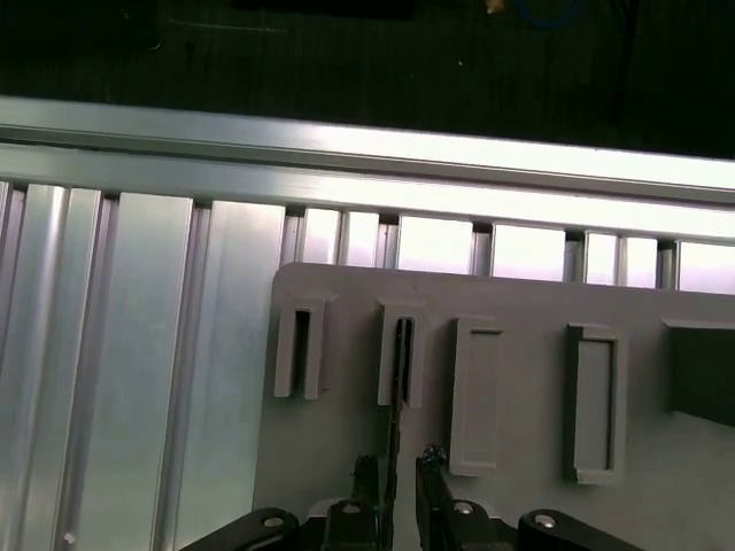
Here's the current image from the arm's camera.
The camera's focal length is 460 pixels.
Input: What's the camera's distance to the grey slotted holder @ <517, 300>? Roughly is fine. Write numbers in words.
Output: Eighteen centimetres.
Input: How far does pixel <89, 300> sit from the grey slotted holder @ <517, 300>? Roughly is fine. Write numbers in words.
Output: Eighteen centimetres.
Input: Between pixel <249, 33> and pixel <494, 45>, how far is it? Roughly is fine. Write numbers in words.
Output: Fifty-six centimetres.
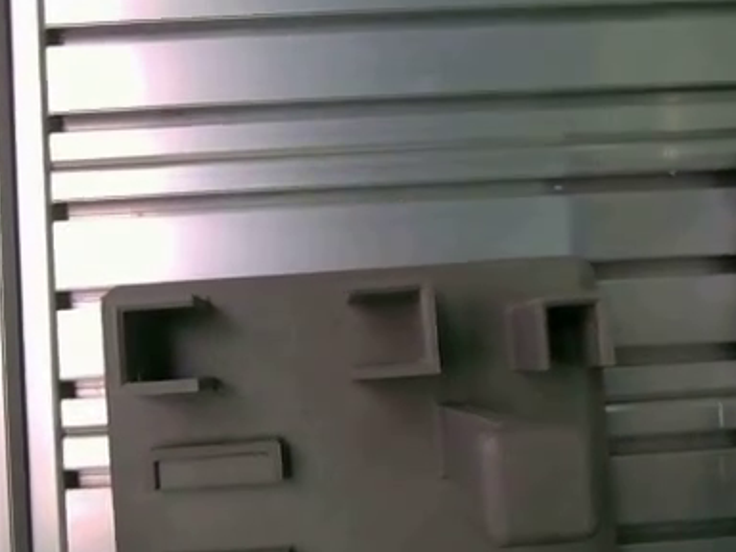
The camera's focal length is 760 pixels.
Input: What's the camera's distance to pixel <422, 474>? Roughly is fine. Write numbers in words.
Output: Thirty-three centimetres.
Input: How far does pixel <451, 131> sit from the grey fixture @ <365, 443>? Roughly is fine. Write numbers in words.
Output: Fifteen centimetres.
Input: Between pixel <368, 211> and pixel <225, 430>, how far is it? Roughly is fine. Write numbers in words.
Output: Twelve centimetres.
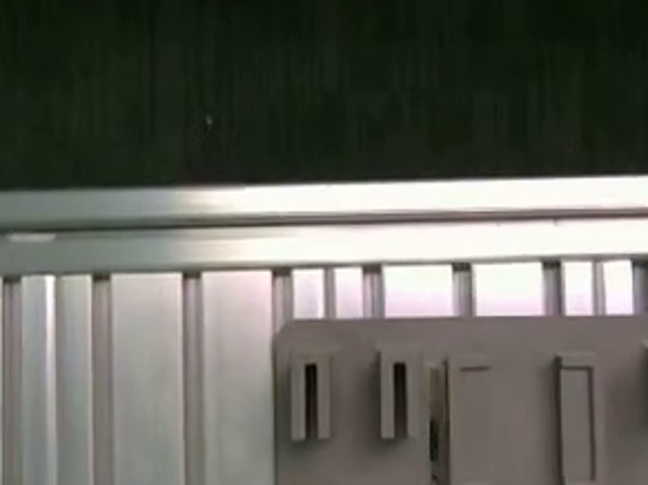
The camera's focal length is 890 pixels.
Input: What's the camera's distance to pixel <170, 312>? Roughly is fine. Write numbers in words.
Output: Thirty-nine centimetres.
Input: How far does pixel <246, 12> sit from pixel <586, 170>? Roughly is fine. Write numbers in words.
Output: Fifty-one centimetres.
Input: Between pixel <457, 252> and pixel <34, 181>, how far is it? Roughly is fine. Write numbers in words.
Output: Ninety-seven centimetres.
